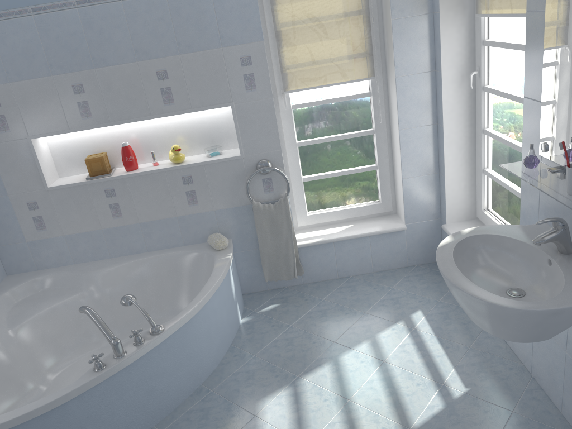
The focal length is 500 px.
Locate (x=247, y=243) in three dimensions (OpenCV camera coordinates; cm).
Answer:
(-26, 20, 340)

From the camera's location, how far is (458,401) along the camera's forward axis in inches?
92.2

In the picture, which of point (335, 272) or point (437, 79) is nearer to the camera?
point (437, 79)

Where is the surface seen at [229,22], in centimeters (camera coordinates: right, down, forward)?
(-32, -111, 287)

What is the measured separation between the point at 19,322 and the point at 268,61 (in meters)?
2.20

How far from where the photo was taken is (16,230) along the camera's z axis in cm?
325

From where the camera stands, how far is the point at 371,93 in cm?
326

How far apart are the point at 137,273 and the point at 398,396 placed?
182cm

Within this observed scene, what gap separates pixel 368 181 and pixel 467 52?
1.05 meters

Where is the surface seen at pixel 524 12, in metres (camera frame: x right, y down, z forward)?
(1.09, -0.93, 2.27)

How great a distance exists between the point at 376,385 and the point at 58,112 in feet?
7.90

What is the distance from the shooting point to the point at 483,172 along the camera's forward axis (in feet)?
10.1

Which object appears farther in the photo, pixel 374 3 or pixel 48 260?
pixel 48 260

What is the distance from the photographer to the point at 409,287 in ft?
10.8

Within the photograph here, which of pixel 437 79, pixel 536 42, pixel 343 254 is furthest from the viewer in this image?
pixel 343 254

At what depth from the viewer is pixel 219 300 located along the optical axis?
114 inches

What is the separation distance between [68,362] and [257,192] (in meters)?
1.57

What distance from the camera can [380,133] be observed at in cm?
336

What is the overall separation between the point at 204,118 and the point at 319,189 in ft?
3.05

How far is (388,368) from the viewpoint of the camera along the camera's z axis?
2.61 meters

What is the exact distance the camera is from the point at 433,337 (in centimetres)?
280

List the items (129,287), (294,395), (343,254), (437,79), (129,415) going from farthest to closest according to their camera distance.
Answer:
1. (343,254)
2. (129,287)
3. (437,79)
4. (294,395)
5. (129,415)
